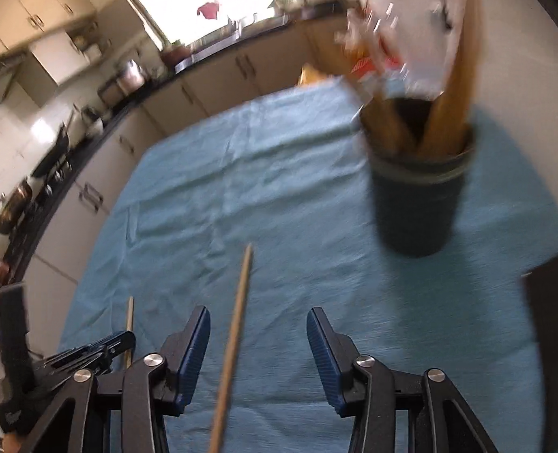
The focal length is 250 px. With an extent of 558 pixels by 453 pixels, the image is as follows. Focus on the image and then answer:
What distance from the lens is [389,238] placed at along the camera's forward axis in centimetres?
18.1

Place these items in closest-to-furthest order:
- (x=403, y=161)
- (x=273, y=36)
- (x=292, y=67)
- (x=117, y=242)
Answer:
1. (x=403, y=161)
2. (x=117, y=242)
3. (x=273, y=36)
4. (x=292, y=67)

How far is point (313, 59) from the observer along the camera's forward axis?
111.5 centimetres

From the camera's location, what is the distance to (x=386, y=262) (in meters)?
0.187

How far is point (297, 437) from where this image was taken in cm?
12.5

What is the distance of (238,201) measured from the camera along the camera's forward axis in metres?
0.295

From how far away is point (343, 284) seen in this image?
7.46 inches

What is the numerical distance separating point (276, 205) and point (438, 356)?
0.692 ft

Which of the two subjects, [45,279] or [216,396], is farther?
[45,279]

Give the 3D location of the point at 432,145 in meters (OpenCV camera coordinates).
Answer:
(0.104, -0.057, 0.139)

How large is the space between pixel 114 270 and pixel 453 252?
1.374 feet

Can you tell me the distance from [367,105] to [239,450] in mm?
260

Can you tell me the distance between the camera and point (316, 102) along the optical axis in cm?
38.5

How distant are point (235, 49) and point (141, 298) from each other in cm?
133.8

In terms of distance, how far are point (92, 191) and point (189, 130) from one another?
793mm

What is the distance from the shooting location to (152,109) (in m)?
1.347

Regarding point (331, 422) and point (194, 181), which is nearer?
point (331, 422)

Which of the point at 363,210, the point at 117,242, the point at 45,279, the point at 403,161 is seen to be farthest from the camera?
the point at 45,279

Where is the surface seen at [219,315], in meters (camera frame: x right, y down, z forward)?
(-0.053, 0.080, 0.210)

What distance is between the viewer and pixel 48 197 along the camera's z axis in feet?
2.628

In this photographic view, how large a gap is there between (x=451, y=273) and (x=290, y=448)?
0.176 metres

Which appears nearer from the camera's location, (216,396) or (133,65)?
(216,396)

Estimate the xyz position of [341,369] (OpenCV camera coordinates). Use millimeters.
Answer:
(22, 47, 72)
